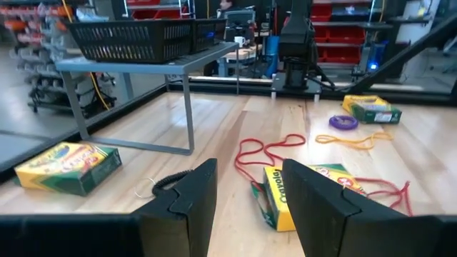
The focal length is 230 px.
> I'd like to know the width of the box at (x=68, y=170). [inches] Digits only.
4.2
> I'd like to know the width of the basket at (x=126, y=41). [inches] Digits only.
2.1
> What's the z-distance of the basket at (x=126, y=41) from the camera? [inches] Digits only.
11.7
